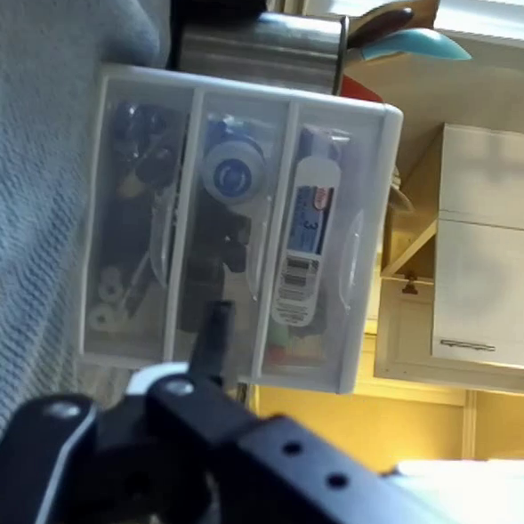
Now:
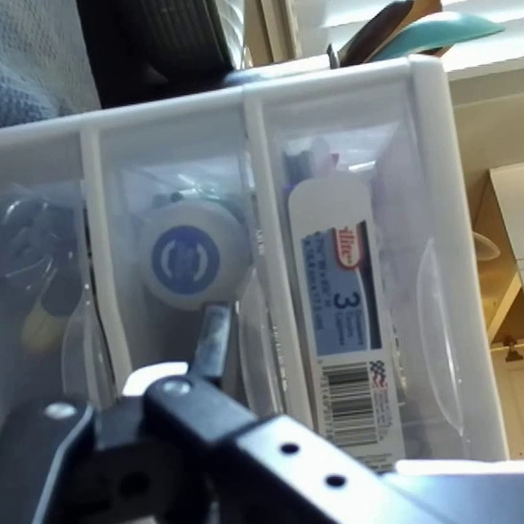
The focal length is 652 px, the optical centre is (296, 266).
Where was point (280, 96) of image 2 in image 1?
[311, 105]
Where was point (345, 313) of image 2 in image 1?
[308, 231]
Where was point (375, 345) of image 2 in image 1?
[317, 252]
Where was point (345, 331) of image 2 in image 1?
[305, 240]
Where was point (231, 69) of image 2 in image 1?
[265, 8]
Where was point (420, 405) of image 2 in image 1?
[328, 287]
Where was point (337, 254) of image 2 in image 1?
[314, 201]
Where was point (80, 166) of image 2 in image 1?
[188, 109]
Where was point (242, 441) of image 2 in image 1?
on the gripper
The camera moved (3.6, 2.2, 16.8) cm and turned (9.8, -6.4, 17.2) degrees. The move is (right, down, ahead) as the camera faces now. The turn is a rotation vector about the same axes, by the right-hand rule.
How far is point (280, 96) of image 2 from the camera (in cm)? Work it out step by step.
In image 1: (311, 105)
Lens distortion: small
Without the rotation = (311, 105) rotated by (-9.8, 6.4, -17.2) degrees = (351, 210)
Disparity in y = 210 − 96 = 114 px
Pixels from centre = 210 − 266 = -56 px
Depth = (focal length × move down − pixels from centre × move ahead) / disparity = (652 × 2.2 − (-56) × 16.8) / 114 = (1434.4 − (-940.8)) / 114 = 2375.2 / 114 = 20.8 cm
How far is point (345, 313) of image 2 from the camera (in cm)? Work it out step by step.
In image 1: (308, 231)
Lens distortion: small
Without the rotation = (308, 231) rotated by (-9.8, 6.4, -17.2) degrees = (386, 328)
Disparity in x = 386 − 345 = 41 px
Pixels from centre = 386 − 296 = 90 px
Depth = (focal length × move right − pixels from centre × move ahead) / disparity = (652 × 3.6 − 90 × 16.8) / 41 = (2347.2 − 1512) / 41 = 835.2 / 41 = 20.4 cm
